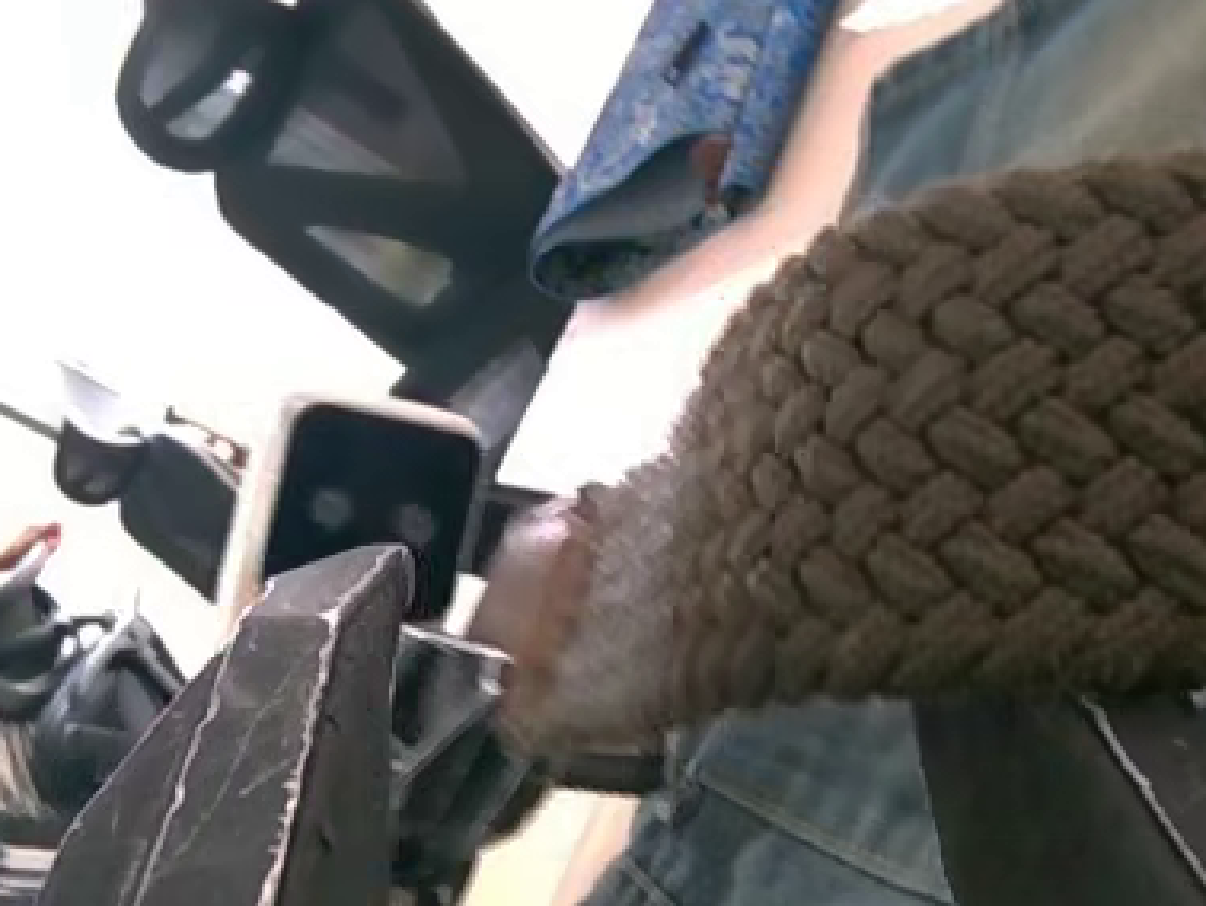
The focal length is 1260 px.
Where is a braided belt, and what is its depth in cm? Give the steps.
Position in the image: (1143, 422)
Opposite edges: (1029, 171), (1066, 690)
Span in pixels = √((1066 − 1029)² + (690 − 171)²) = 520 px
Physical span ≈ 3.1 cm
Depth = focal length × physical span ÷ span in pixels = 1260 × 3.1 ÷ 520 = 7.5 cm
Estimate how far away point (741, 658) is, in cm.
7.6
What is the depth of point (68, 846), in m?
0.066
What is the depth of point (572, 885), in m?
0.399
